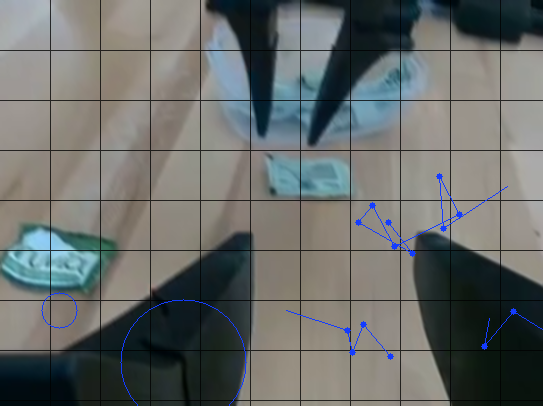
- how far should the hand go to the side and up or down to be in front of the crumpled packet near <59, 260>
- left: 11.8 cm, down: 6.9 cm
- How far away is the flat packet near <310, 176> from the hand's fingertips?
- 20.5 cm
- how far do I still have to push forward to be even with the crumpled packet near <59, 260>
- 11.1 cm
